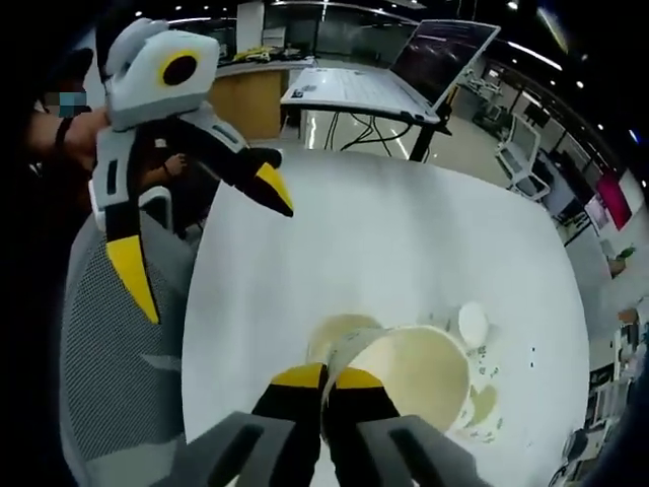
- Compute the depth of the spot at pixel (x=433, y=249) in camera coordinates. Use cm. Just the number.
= 32.7
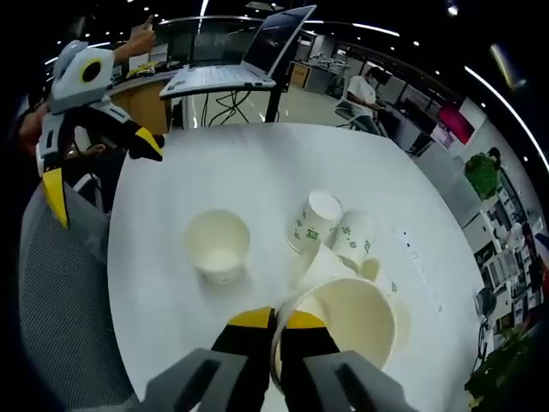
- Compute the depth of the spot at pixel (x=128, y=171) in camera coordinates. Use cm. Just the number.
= 29.4
